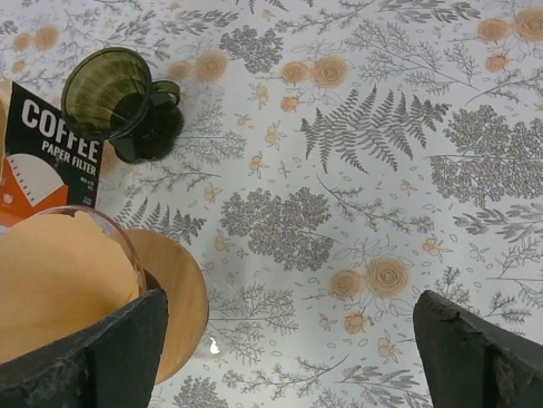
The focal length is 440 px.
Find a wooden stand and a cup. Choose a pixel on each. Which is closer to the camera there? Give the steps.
Wooden stand: at (165, 259), depth ≈ 32.3 cm
Cup: at (112, 103), depth ≈ 50.0 cm
Depths: 32.3 < 50.0
Closer to the camera: wooden stand
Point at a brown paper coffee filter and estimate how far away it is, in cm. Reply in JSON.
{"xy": [56, 275], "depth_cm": 28.4}
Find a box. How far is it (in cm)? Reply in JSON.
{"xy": [16, 164], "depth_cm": 41.6}
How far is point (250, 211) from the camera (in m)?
0.475
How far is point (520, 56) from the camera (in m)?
0.443
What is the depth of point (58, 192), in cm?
46.7
